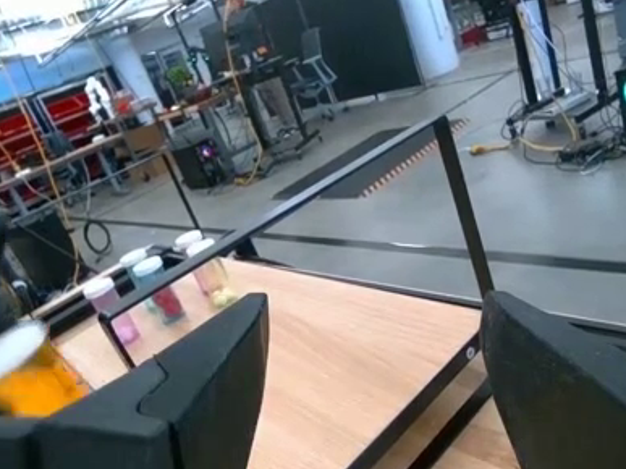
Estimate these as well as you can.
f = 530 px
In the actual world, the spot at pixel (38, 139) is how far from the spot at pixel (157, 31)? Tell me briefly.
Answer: Around 1.43 meters, point to point.
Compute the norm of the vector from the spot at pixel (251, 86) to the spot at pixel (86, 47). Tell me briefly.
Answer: The distance is about 1.58 meters.
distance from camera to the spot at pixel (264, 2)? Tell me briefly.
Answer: Approximately 4.63 meters.
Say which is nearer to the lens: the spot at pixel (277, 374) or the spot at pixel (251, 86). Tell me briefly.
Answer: The spot at pixel (277, 374), by the look of it.
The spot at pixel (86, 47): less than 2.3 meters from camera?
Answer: no
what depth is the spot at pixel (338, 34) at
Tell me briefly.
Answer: About 4.66 meters from the camera.
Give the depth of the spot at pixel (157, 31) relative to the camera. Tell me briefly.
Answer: 4.76 meters, roughly.
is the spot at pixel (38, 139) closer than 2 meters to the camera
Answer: no
